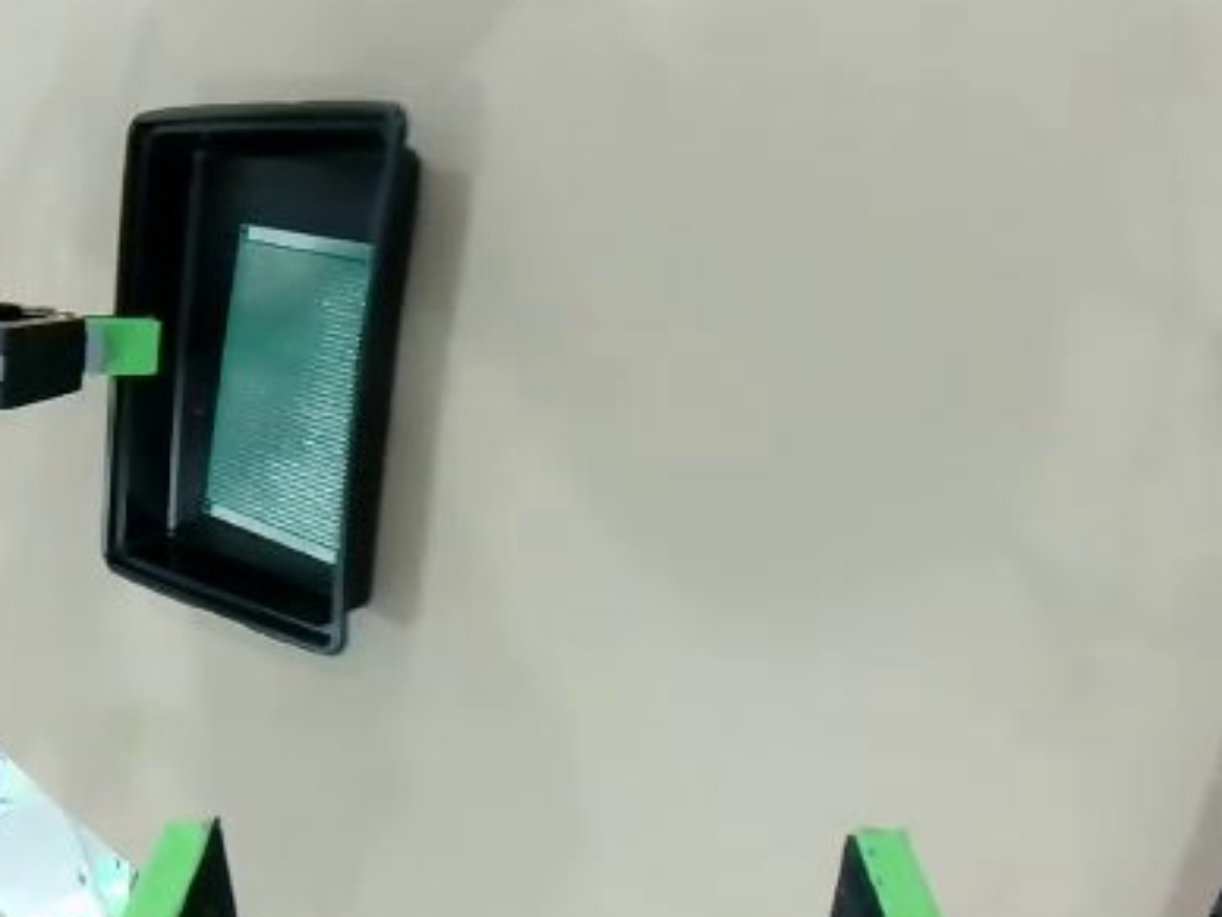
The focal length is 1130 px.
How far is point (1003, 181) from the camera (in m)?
0.255
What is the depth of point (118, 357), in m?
0.411
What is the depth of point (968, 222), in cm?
26.3
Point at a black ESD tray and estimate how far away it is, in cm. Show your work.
Position in the image: (269, 209)
Edges: (239, 623), (276, 104)
Apparent size = √((276 - 239)² + (623 - 104)²) = 520 px
Physical size ≈ 19.7 cm
Distance = focal length · physical size / apparent size = 1130 · 19.7 / 520 = 42.8 cm
